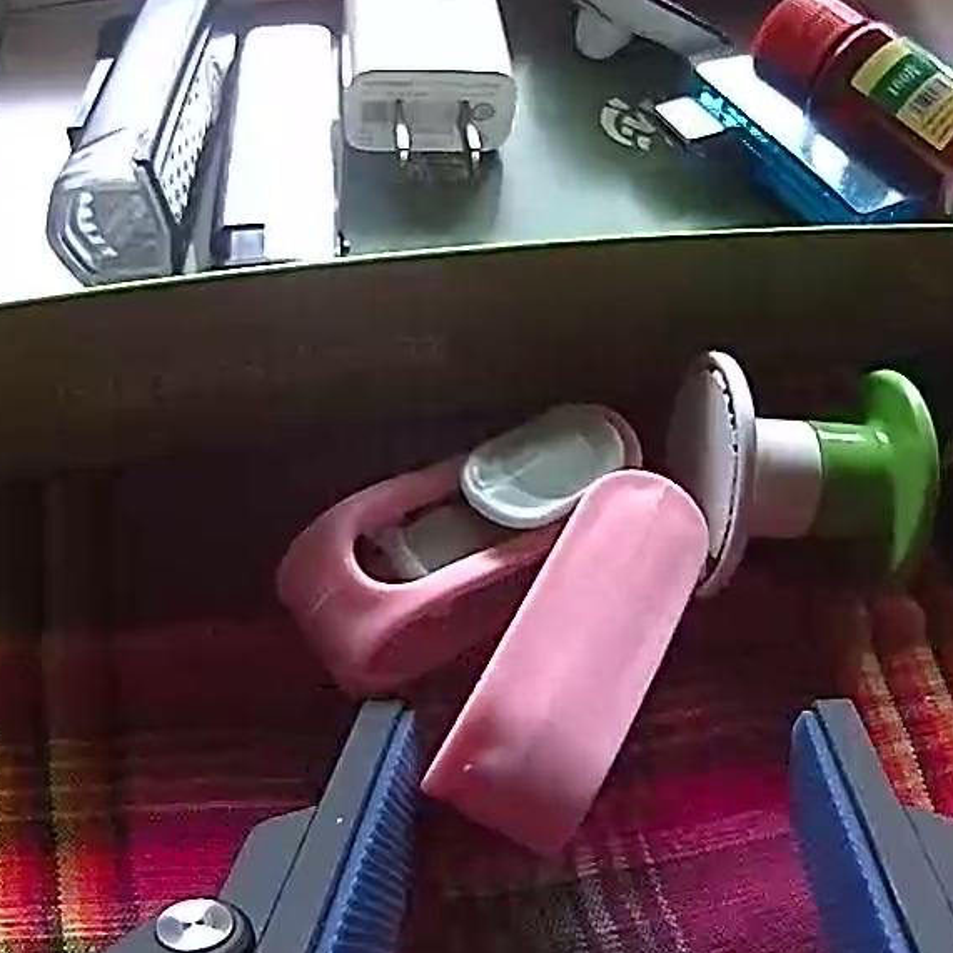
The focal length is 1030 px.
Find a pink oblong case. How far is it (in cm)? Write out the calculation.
Position in the image: (541, 728)
Edge pixels: (514, 619), (647, 692)
Apparent span = √((647 - 514)² + (692 - 619)²) = 152 px
Physical span ≈ 1.7 cm
Depth = focal length × physical span / apparent span = 1030 × 1.7 / 152 = 11.5 cm
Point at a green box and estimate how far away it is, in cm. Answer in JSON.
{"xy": [514, 299], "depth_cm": 14.1}
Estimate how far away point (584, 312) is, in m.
0.148
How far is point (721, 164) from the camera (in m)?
0.214
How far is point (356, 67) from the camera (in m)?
0.180
